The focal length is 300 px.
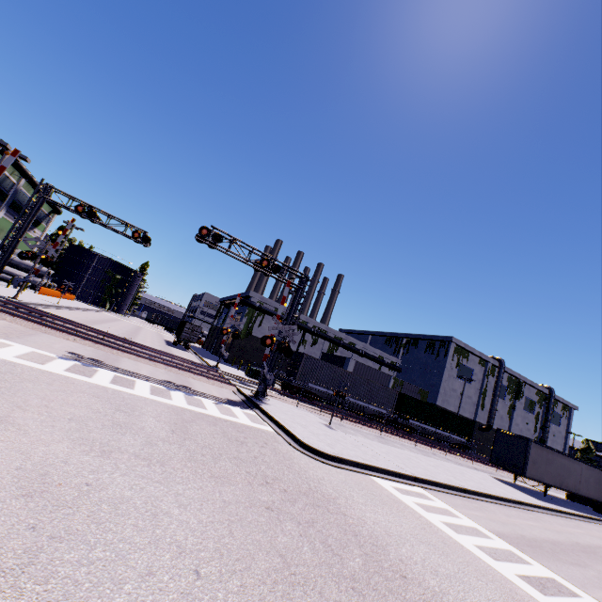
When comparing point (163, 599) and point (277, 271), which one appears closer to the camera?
point (163, 599)

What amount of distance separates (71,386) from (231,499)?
6.30m

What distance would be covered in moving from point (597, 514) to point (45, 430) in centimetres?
3797

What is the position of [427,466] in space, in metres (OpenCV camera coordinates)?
(7.07, 9.23, 16.83)

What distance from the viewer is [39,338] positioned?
13.7 meters

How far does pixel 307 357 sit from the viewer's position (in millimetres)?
28078

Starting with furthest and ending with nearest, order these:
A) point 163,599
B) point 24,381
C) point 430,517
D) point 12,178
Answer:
point 12,178 > point 430,517 > point 24,381 > point 163,599

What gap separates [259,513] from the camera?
5602 mm

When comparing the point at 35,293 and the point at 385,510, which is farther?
the point at 35,293

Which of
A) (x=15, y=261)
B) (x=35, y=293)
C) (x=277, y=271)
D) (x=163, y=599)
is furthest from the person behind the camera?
(x=15, y=261)

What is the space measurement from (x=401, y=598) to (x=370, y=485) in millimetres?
5603

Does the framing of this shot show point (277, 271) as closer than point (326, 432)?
No

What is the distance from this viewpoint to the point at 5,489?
151 inches

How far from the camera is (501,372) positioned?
50.9 metres

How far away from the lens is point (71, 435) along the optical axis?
585cm

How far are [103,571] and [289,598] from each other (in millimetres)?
2220

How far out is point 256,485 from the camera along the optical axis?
6.73 meters

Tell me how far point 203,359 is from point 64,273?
6183 cm

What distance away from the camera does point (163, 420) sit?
8.73 m

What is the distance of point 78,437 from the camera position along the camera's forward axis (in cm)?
589

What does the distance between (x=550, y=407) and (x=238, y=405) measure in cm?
6742

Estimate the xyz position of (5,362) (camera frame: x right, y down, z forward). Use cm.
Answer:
(-851, 177, 866)

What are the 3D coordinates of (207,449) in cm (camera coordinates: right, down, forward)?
(-243, 385, 782)
